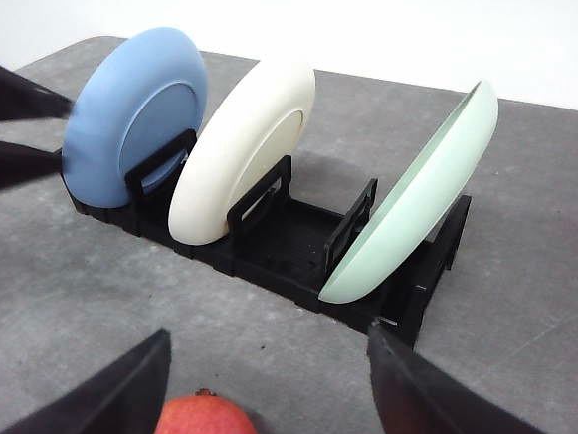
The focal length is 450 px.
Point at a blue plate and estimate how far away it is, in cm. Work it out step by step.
Pixel: (143, 97)
Edges: (66, 183), (195, 48)
Size in pixels = sqrt((195 - 66)**2 + (183 - 48)**2) = 187 px
Physical size ~ 17.7 cm
Distance from the camera = focal length * physical size / size in pixels = 450 * 17.7 / 187 = 42.6 cm
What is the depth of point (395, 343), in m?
0.12
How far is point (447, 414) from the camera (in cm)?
8.1
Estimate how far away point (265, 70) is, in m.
0.33
